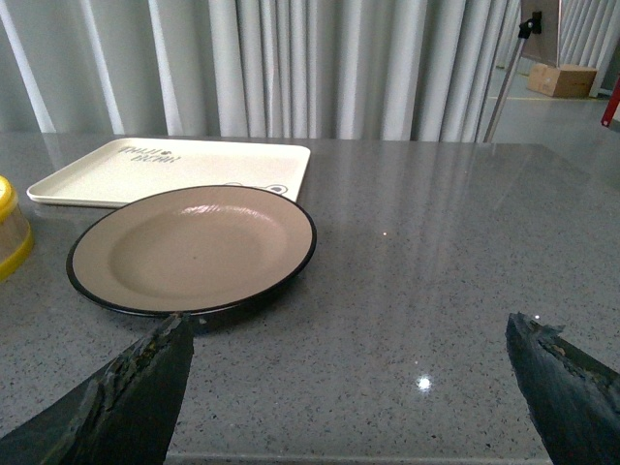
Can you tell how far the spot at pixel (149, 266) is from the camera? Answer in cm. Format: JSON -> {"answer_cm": 37.3}
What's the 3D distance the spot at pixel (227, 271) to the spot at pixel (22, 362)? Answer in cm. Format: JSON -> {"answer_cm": 17.3}
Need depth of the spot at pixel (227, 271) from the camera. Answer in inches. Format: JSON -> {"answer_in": 14.7}
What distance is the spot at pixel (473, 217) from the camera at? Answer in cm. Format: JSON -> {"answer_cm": 51.2}
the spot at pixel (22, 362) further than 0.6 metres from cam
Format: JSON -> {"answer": false}
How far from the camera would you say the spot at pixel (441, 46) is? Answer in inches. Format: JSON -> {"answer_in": 28.1}
